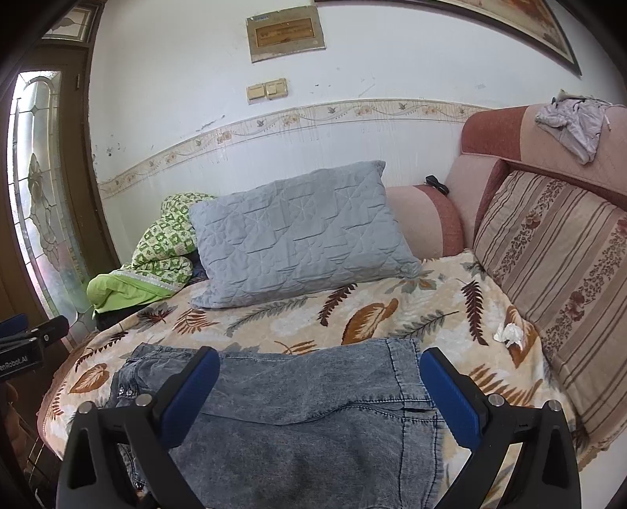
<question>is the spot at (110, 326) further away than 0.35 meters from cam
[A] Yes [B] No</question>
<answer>[A] Yes</answer>
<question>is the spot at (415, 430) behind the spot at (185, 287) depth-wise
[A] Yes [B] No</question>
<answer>[B] No</answer>
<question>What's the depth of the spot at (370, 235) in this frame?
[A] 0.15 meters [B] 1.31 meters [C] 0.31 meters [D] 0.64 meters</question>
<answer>[D] 0.64 meters</answer>
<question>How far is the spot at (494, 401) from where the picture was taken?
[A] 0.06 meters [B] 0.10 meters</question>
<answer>[A] 0.06 meters</answer>
